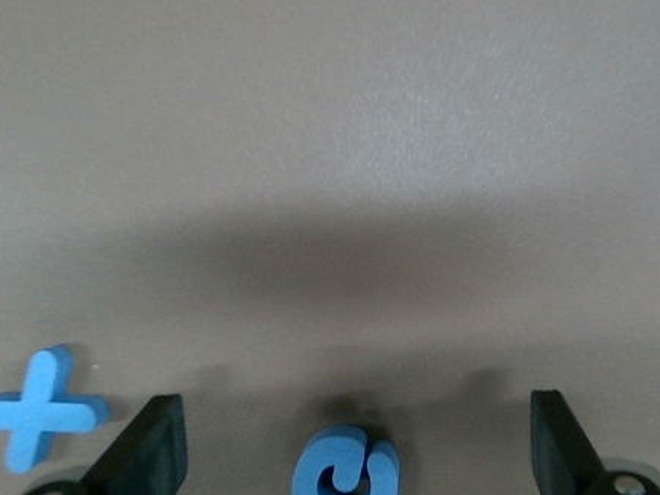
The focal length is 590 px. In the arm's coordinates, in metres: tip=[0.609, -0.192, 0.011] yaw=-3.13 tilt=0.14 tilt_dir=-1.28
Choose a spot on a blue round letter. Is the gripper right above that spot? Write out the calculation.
Blue round letter: at (345, 483)
Going straight down, the gripper lands at: (363, 386)
Error right in the image: about -0.004 m
Error up in the image: about -0.023 m
Image right, in the arm's axes = (cos(yaw), sin(yaw)) = (cos(-3.13), sin(-3.13)) = (-1.000, -0.012)
Image up, in the arm's axes = (-sin(yaw), cos(yaw)) = (0.012, -1.000)
Move = error right * image right + error up * image up = -0.004 * (-1.000, -0.012) + (-0.023) * (0.012, -1.000) = (0.004, 0.023) m
Target = tip + move = (0.609, -0.192) + (0.004, 0.023) = (0.613, -0.169) m
Distance to move = sqrt(0.004^2 + 0.023^2) = 0.023 m
Lined up (within 0.02 m)? 0.023 >= 0.02, so no
